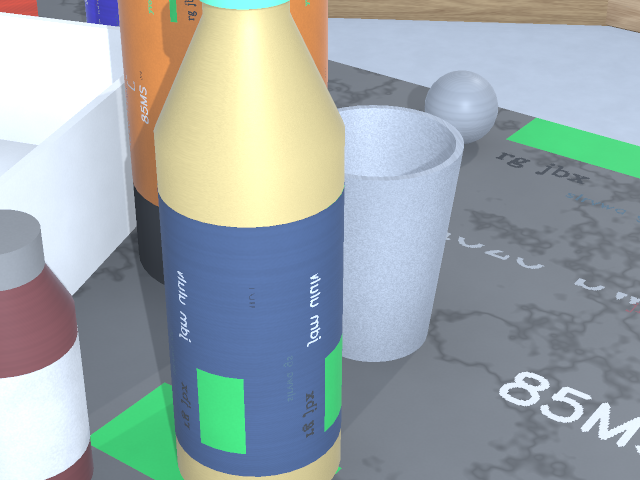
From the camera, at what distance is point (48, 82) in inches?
25.35

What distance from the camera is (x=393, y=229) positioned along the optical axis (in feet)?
1.509

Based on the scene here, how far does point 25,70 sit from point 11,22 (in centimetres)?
2.6

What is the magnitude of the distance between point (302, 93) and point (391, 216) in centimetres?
10.4

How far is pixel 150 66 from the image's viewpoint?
49.6cm

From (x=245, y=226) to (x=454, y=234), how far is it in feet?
0.781

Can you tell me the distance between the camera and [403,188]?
450 millimetres

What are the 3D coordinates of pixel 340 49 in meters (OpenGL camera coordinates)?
(0.048, 0.445, -2.872)

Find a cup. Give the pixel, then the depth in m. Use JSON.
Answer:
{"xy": [394, 225], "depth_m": 0.459}

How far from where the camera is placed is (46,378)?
15.66 inches

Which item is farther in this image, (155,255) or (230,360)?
(155,255)

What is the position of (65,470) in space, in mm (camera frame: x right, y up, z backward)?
(-87, -79, -419)

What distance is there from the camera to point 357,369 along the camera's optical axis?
0.495 m

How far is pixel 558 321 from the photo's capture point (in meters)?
0.525

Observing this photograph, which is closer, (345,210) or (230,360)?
(230,360)

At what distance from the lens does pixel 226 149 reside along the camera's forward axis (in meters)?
0.358

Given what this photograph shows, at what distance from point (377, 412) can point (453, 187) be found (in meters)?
0.091
